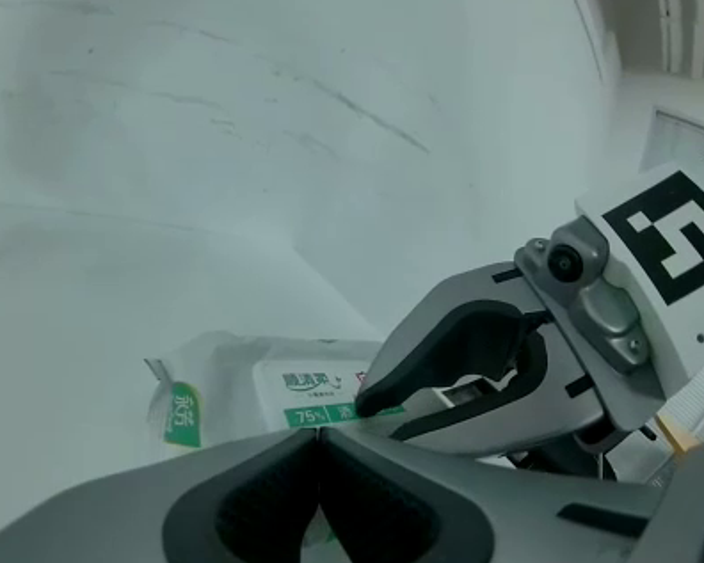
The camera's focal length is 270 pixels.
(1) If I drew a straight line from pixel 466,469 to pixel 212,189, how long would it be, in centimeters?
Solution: Roughly 51.6 centimeters
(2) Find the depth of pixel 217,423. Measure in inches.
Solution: Roughly 4.2 inches
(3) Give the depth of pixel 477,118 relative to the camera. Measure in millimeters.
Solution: Roughly 722 millimeters
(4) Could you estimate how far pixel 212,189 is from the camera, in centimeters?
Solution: Roughly 43.4 centimeters
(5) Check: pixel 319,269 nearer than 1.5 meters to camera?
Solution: Yes
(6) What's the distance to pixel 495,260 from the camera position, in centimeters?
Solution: Roughly 119.9 centimeters
